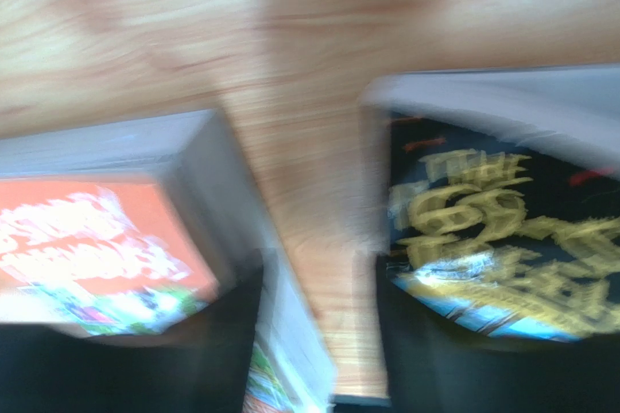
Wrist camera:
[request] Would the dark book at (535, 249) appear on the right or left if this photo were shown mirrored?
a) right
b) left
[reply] b)
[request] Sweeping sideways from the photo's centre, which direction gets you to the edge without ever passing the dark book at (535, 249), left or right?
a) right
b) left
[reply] b)
